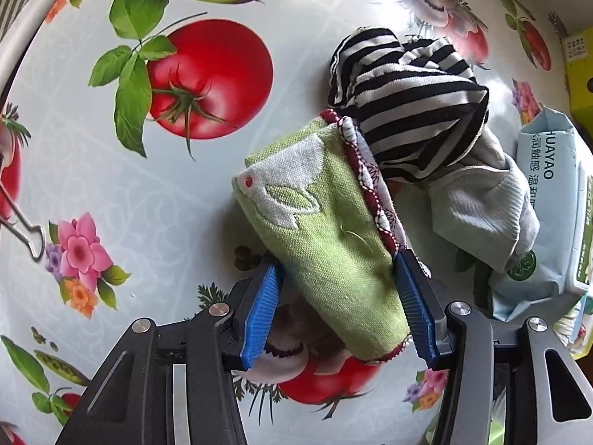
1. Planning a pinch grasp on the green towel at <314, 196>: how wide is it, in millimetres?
49
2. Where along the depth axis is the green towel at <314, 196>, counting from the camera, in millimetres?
102
